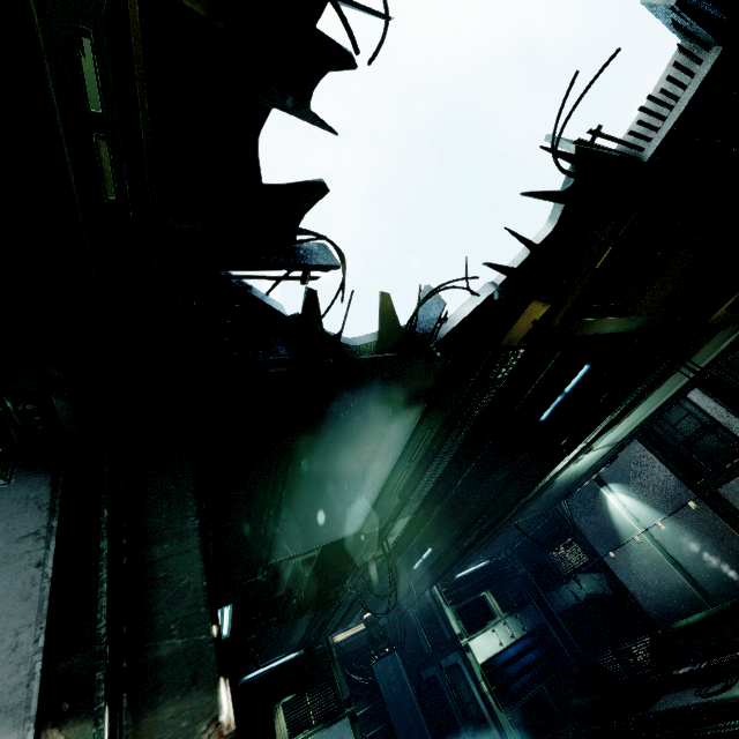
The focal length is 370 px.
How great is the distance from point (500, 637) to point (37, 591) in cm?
1388

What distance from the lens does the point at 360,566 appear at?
686 centimetres

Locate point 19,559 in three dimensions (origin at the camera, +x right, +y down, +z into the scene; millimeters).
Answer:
(-1199, 650, 1264)

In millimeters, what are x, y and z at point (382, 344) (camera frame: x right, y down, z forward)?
(111, -208, 3094)

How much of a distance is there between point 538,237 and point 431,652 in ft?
47.0

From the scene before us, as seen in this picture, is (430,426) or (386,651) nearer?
(430,426)

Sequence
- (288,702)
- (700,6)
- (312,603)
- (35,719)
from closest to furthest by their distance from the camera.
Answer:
1. (35,719)
2. (700,6)
3. (312,603)
4. (288,702)

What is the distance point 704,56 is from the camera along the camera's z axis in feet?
7.45

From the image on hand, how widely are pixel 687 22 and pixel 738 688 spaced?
1039 centimetres

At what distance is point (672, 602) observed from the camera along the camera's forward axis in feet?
30.1

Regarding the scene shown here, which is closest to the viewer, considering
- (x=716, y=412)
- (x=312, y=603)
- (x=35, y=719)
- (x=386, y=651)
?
(x=35, y=719)

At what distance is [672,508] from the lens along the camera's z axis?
897 cm

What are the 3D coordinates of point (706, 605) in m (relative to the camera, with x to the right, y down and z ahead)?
(7.81, 5.48, 8.58)

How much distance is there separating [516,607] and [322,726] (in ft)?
22.9

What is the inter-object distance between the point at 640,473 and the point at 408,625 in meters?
9.76

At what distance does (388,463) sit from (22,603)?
3434 mm

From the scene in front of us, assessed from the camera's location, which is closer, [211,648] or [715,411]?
[211,648]

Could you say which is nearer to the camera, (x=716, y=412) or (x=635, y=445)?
(x=716, y=412)

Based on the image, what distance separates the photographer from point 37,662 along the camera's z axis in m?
1.10

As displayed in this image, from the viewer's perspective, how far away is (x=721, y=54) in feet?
7.29

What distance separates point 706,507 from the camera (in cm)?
840

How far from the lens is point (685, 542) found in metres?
8.81

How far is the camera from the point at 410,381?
3.33m
